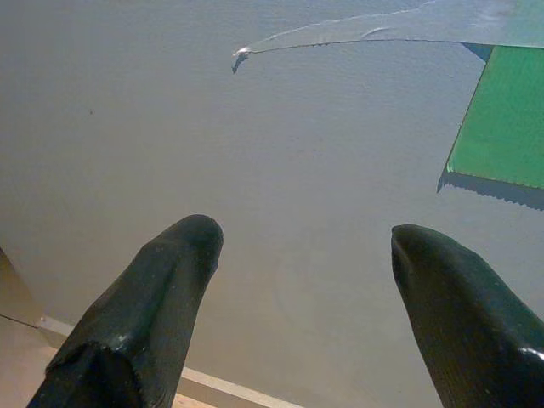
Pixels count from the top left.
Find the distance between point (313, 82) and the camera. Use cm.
29.0

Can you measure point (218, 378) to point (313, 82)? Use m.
0.640

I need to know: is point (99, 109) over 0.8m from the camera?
nope

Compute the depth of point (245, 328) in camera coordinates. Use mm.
541

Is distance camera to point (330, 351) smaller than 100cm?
yep

